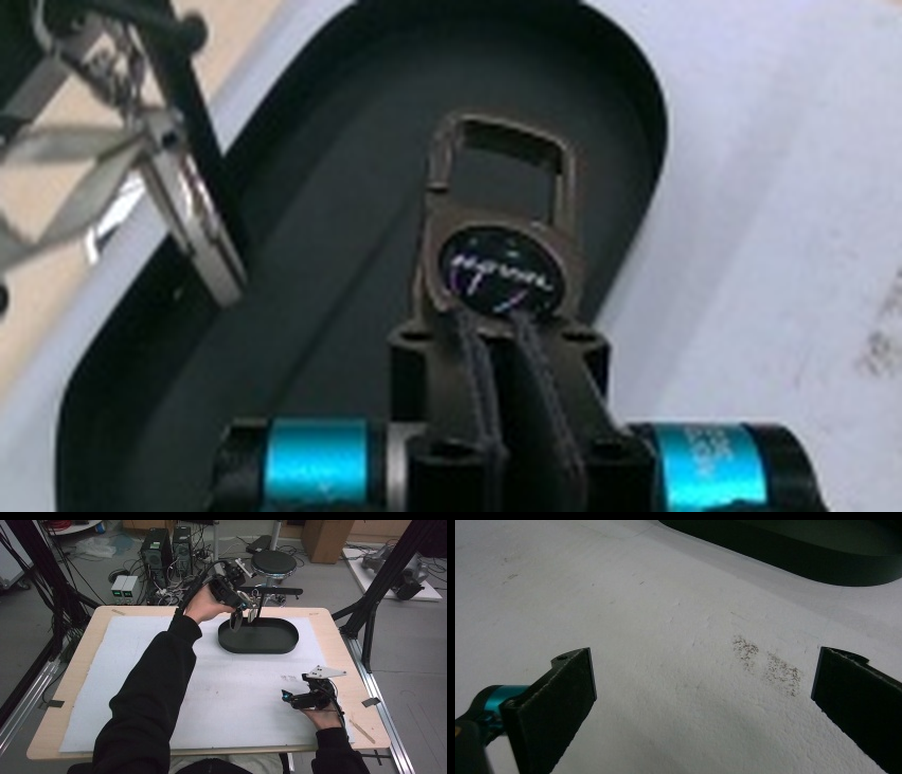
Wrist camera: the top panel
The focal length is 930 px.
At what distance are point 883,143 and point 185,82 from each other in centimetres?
27.7

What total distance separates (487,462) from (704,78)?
13.92 inches

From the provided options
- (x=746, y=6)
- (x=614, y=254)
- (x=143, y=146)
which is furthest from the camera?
(x=746, y=6)

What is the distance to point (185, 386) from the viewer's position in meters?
0.341

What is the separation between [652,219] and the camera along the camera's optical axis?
14.72 inches

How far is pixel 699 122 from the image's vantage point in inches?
15.58

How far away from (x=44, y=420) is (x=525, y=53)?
24.9cm

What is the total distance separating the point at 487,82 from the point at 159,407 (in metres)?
0.192

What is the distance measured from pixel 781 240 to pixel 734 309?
0.036 m

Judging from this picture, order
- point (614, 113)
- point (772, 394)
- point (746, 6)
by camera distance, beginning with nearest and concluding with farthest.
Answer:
point (772, 394)
point (614, 113)
point (746, 6)

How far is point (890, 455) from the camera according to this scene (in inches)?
12.89

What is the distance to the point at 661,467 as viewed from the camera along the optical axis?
84mm

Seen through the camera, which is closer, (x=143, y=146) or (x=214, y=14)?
(x=143, y=146)

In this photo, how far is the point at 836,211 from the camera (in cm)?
37.4

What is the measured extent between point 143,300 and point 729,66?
0.261 meters

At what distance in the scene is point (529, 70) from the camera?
408 millimetres

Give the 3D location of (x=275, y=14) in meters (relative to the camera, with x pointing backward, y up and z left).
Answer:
(-0.437, 0.111, 0.083)

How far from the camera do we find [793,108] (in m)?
0.398

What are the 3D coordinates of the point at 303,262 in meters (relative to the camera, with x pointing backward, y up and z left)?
(-0.365, -0.003, 0.058)

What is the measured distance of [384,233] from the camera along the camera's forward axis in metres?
0.372

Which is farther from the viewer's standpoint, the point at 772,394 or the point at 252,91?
the point at 252,91

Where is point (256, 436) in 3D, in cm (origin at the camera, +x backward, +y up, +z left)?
(-8.5, -1.7, 1.8)

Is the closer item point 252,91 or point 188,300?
point 188,300
